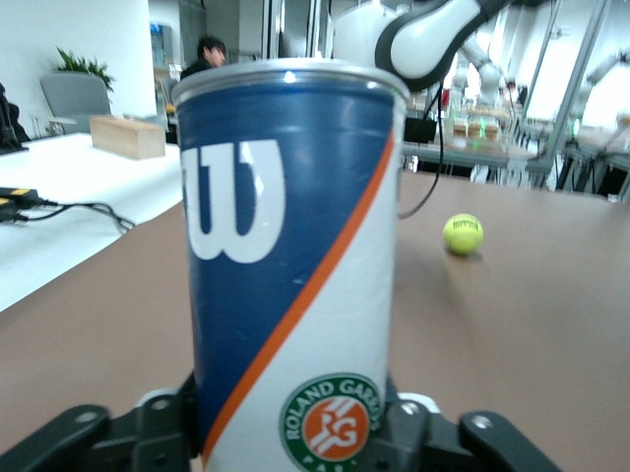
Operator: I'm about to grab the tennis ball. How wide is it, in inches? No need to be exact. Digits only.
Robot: 3
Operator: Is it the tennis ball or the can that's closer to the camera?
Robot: can
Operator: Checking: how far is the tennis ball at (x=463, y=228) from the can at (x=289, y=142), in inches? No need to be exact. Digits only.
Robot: 25
